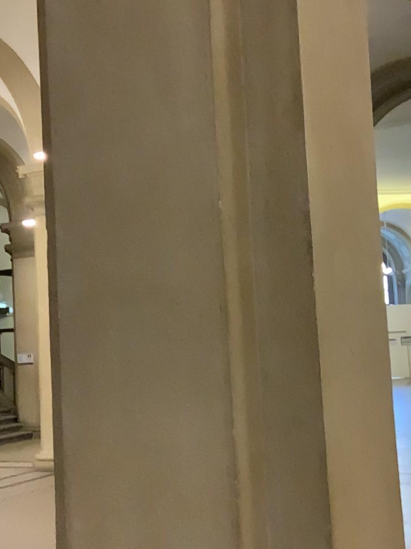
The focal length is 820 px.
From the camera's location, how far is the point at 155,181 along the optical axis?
7.25 feet

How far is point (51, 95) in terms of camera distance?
238 cm

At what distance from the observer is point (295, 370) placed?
7.15 ft

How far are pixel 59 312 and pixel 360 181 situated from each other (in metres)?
1.01

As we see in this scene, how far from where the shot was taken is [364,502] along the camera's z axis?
7.81ft

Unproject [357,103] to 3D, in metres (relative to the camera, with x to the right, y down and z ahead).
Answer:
(0.47, -0.53, 2.53)

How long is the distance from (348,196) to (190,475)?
975mm

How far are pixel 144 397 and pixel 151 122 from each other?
0.74m

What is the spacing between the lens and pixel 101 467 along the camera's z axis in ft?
7.38

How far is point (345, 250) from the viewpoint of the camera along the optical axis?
8.11ft

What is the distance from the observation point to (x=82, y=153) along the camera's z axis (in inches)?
92.3

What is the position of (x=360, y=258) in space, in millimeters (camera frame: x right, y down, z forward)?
(485, -50, 2544)

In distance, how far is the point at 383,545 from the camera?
2.46 metres

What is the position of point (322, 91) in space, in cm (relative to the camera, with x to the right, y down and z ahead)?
(33, -51, 230)

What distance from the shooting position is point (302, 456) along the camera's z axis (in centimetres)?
217

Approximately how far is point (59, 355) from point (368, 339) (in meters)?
0.94
